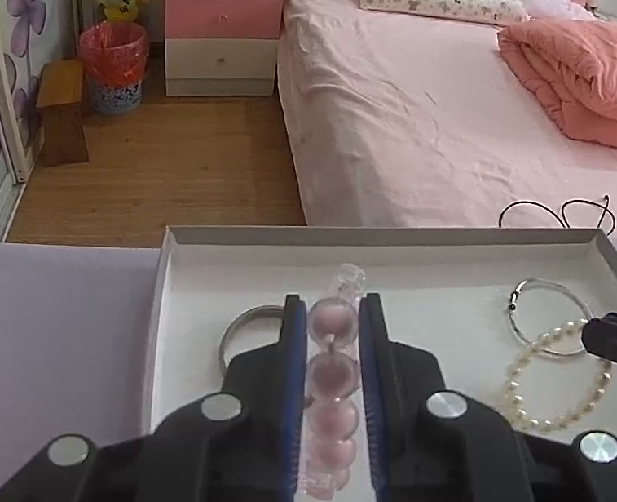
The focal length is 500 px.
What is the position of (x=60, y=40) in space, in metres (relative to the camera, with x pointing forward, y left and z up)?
(1.641, 0.973, 0.779)

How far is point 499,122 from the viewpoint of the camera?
1.12 meters

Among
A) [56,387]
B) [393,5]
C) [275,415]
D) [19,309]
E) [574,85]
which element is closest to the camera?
[275,415]

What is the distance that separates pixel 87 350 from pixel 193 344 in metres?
0.06

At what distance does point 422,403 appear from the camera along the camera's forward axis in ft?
0.26

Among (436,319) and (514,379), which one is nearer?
(514,379)

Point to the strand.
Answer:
(560, 377)

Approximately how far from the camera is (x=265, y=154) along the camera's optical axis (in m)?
1.65

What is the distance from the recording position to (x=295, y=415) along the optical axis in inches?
3.29

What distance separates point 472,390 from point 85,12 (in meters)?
2.11

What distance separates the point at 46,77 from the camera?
4.787 feet

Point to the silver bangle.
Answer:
[552,307]

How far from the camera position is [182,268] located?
0.31 meters

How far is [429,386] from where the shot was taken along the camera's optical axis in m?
0.09

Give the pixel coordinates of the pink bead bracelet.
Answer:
(331, 391)

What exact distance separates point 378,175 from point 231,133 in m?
0.91

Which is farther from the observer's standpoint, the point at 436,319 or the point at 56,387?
the point at 436,319

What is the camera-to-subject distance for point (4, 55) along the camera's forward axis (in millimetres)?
1167

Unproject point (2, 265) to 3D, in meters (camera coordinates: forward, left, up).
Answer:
(0.301, 0.211, -0.016)

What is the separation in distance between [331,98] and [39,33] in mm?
1084
